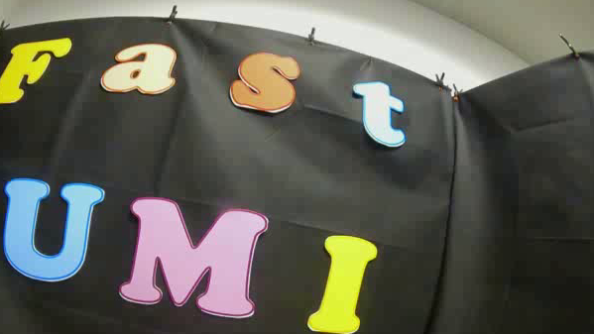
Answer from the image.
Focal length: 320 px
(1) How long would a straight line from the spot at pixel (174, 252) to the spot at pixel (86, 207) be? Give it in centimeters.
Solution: around 27.2 cm
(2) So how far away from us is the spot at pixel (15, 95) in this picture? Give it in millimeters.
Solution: around 752 mm
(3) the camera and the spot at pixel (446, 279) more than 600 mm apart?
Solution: yes
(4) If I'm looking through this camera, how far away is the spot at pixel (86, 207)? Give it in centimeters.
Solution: around 70.3 cm
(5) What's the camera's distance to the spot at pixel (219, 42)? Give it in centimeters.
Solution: around 97.3 cm
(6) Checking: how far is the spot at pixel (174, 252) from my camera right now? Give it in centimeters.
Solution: around 72.5 cm
